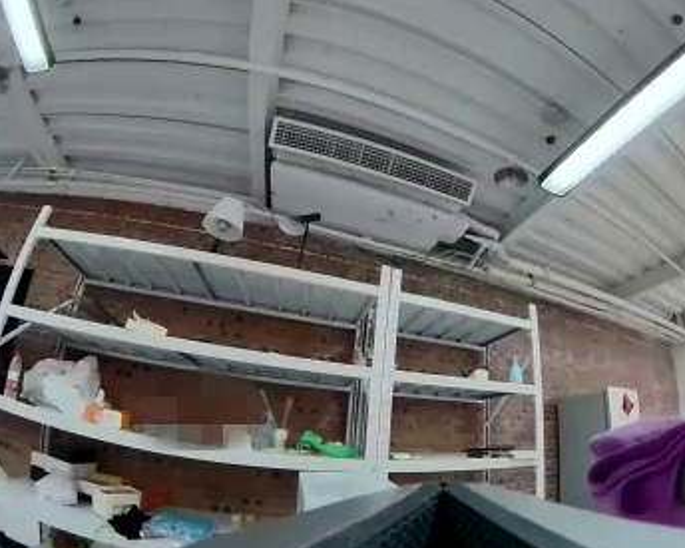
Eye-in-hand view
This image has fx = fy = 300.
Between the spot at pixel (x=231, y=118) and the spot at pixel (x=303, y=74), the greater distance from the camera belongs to the spot at pixel (x=231, y=118).
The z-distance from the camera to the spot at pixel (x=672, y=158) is 1.28 m.
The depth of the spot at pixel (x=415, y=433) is 1.84 m.
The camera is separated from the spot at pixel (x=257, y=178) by 2.19 m.
